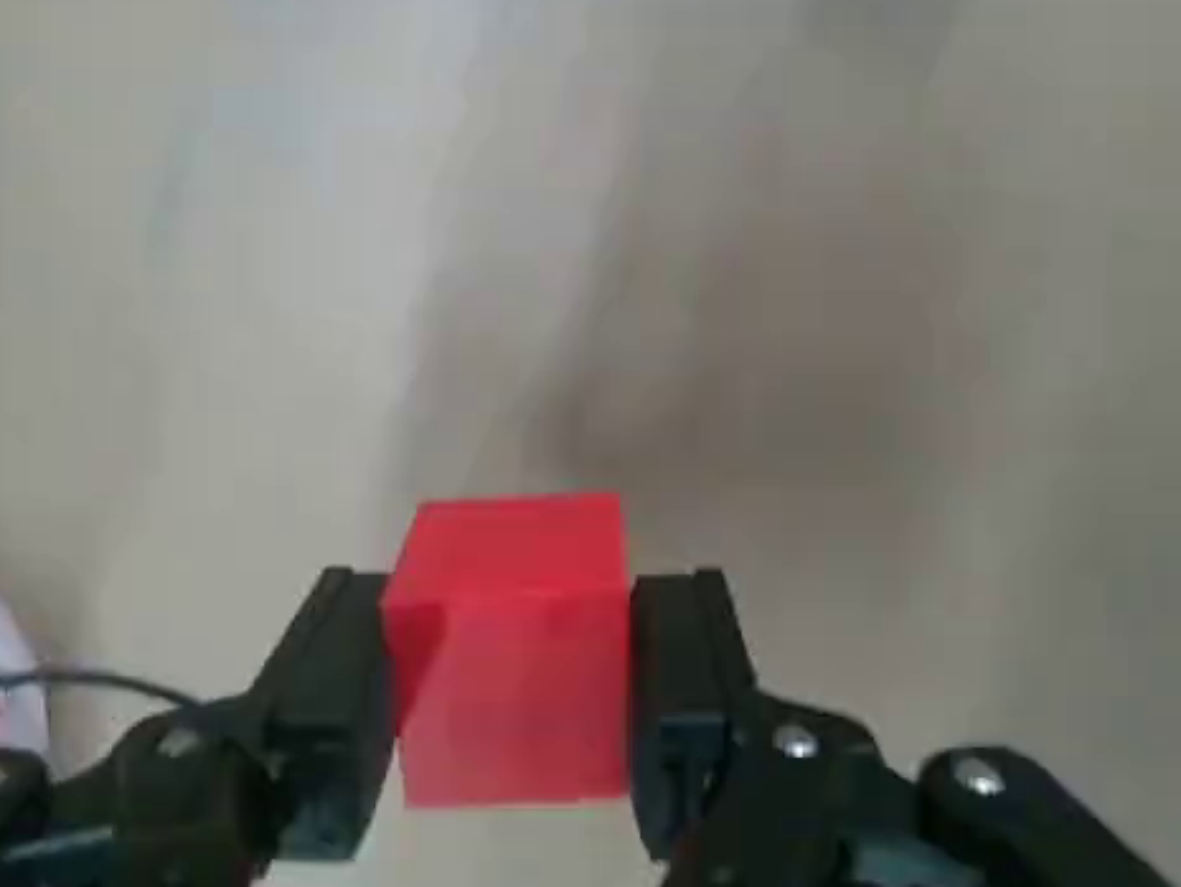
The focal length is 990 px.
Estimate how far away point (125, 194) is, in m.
0.250
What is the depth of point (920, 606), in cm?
26.4
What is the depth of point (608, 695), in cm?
12.8
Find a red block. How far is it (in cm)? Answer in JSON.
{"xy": [509, 593], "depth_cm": 12.6}
